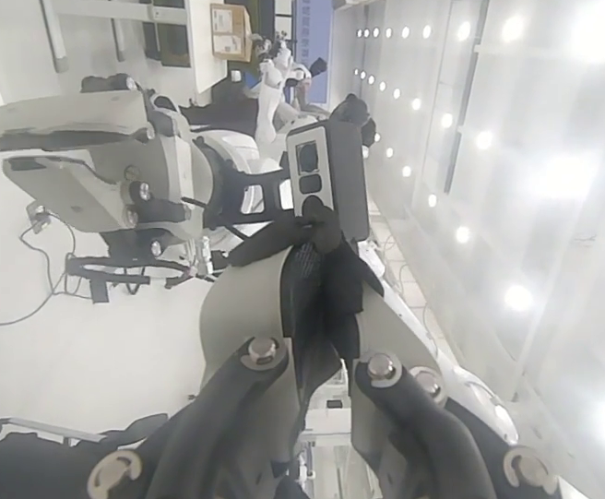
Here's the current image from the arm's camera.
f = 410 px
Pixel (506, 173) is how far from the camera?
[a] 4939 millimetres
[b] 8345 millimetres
a
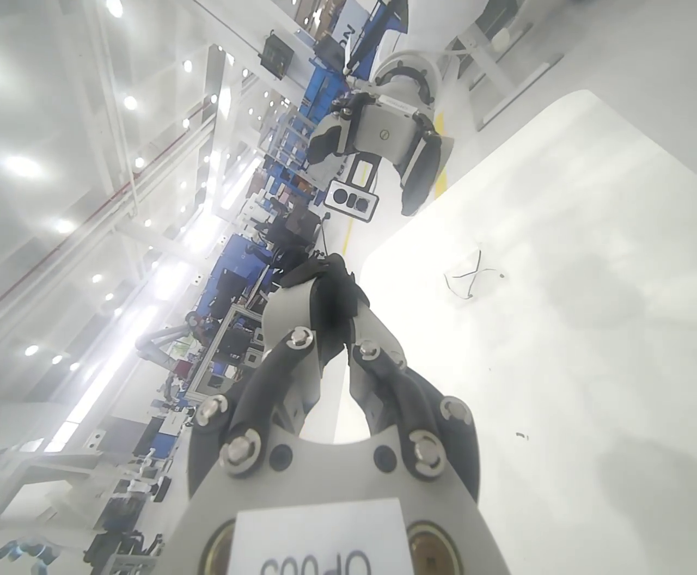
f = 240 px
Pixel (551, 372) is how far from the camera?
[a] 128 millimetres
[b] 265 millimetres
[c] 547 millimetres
b
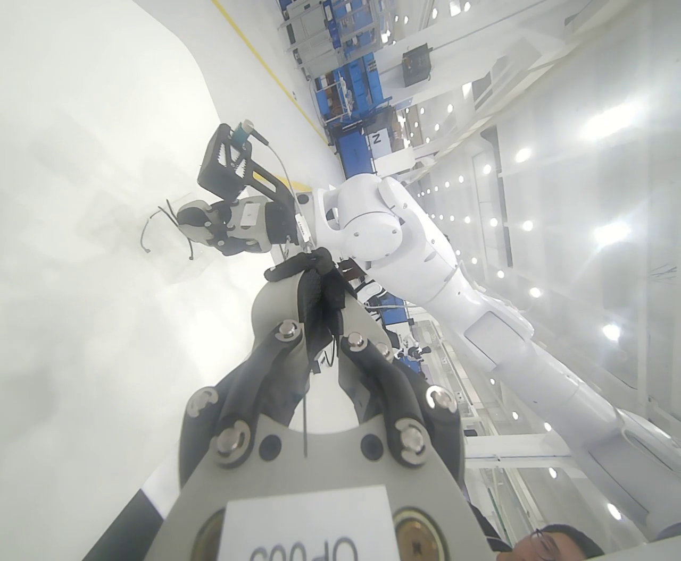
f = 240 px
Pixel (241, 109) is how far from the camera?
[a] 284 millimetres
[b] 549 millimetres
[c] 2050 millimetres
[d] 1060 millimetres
c
